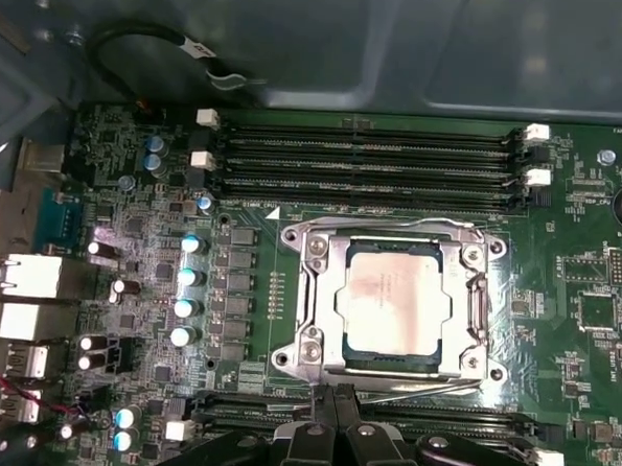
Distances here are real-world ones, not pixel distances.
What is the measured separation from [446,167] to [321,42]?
8.1cm

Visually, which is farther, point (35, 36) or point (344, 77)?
point (344, 77)

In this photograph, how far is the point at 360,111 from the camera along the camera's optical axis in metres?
0.204

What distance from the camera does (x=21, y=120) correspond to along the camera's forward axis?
15.1 centimetres

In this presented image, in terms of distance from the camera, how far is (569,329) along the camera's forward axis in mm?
183

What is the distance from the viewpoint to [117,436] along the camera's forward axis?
0.560 ft

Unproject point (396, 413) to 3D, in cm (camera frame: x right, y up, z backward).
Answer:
(3.7, -7.7, -17.6)

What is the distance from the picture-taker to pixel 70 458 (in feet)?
0.583

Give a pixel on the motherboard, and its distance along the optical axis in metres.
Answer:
(591, 300), 0.185 metres

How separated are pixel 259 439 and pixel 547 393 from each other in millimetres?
138

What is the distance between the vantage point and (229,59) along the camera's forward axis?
0.172 m

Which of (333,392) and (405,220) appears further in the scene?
(405,220)

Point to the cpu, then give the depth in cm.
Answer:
(394,297), 17.9 cm

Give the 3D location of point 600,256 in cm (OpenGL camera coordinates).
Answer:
(13.2, -1.1, -18.9)

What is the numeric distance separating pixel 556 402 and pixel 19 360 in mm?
230

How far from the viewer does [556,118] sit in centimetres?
19.8

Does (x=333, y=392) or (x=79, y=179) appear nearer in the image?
(x=333, y=392)

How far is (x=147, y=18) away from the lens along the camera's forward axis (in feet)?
0.489

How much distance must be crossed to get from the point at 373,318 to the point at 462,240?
5.4cm
